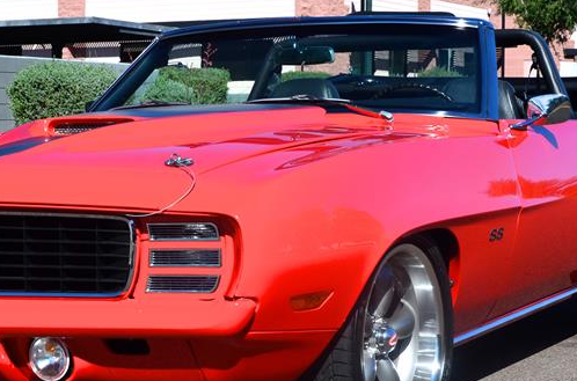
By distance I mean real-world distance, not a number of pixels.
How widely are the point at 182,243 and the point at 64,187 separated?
1.33 ft

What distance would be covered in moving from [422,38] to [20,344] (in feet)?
8.24

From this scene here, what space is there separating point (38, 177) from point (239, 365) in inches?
32.3

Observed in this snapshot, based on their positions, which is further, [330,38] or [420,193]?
[330,38]

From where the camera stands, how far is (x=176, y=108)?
217 inches

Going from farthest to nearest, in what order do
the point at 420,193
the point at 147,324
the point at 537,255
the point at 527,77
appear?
the point at 527,77, the point at 537,255, the point at 420,193, the point at 147,324

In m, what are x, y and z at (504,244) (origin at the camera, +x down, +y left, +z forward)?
(0.21, -0.82, 5.17)

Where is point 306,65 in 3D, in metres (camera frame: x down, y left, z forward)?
(-0.54, -0.08, 5.85)

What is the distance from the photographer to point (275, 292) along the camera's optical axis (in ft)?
12.5

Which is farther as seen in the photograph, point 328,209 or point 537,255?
point 537,255

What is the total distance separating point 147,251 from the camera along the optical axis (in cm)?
383

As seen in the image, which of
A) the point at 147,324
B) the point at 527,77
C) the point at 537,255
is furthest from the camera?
the point at 527,77

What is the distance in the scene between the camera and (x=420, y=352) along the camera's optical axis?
4.78m

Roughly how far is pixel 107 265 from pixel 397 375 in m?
1.31

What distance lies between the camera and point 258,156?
4153 millimetres

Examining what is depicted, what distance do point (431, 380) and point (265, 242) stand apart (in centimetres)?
124

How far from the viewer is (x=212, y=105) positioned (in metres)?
5.43

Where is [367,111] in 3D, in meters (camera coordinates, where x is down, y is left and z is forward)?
(-0.31, -0.31, 5.26)

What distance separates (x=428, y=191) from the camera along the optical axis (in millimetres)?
4560

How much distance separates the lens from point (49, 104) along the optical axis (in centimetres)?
1732

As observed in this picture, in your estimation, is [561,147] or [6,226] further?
[561,147]

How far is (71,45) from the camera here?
42.6 m

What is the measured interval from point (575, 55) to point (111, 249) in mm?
66186
